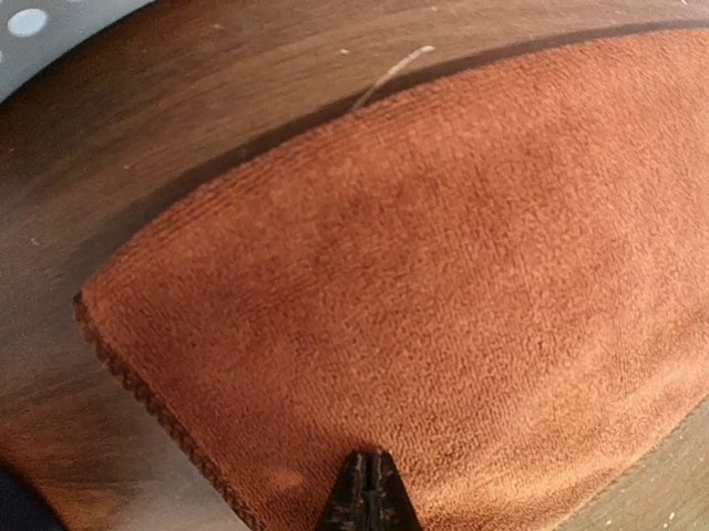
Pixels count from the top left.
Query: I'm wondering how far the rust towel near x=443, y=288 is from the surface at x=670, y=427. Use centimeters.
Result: 11.8
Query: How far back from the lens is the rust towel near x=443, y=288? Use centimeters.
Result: 8.6
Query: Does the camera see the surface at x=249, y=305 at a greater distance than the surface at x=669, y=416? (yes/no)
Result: no
